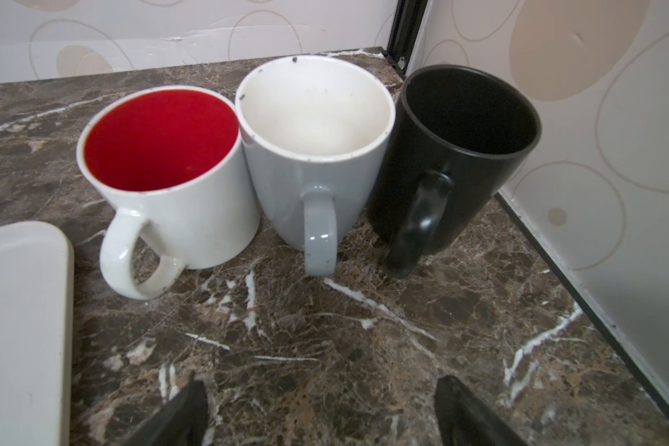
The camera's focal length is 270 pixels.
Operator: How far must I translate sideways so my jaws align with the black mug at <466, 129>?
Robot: 10.6 cm right
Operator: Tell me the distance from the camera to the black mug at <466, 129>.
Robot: 19.5 cm
